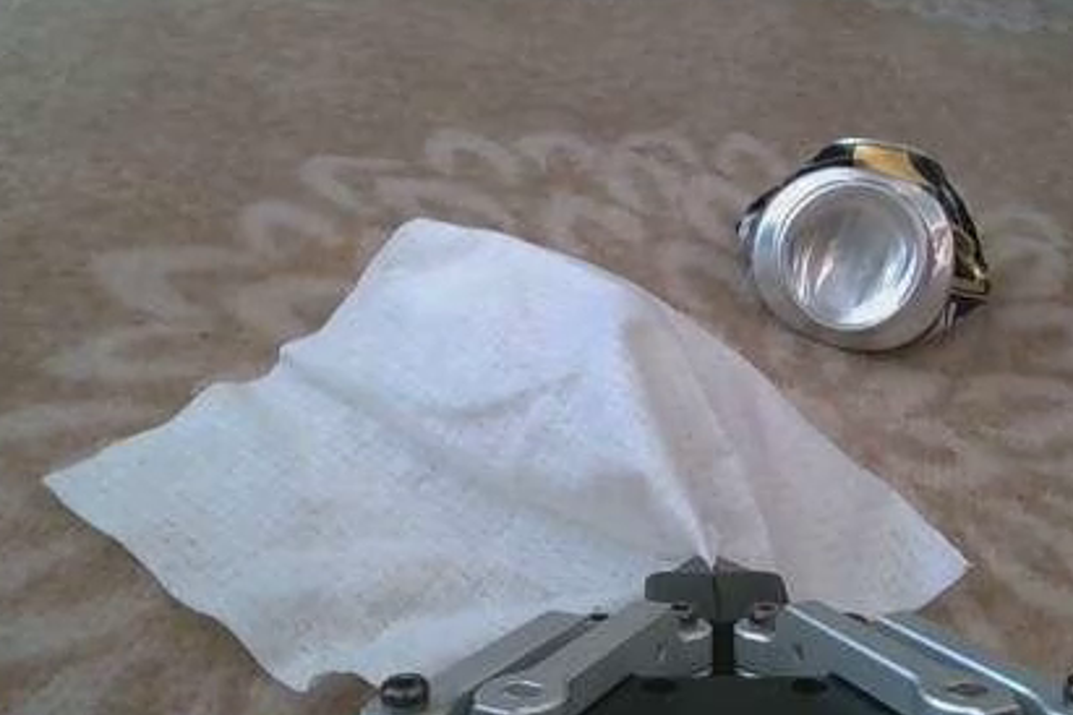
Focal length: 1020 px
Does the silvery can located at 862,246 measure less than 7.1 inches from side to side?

Yes

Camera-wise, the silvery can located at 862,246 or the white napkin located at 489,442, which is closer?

The white napkin

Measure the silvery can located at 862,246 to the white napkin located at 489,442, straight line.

148 millimetres

